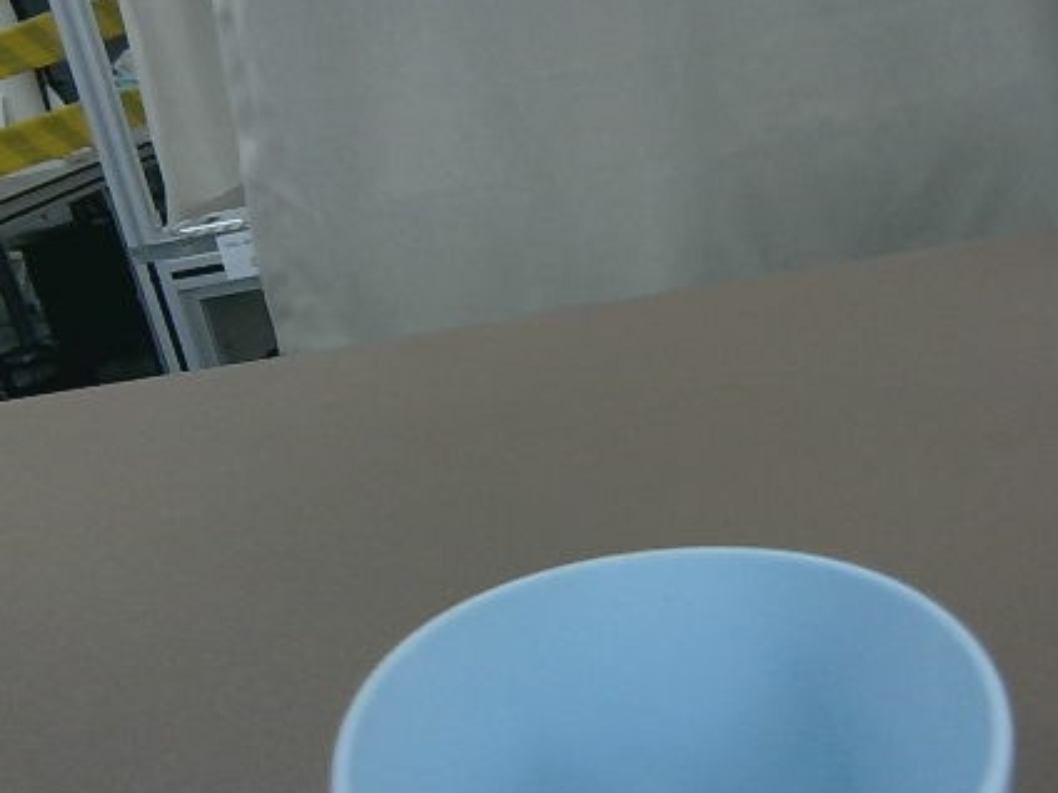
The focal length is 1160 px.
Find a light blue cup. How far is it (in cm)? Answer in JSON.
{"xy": [684, 724], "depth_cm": 19.3}
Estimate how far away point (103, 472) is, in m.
0.54
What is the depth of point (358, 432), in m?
0.52
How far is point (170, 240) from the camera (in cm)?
126.1
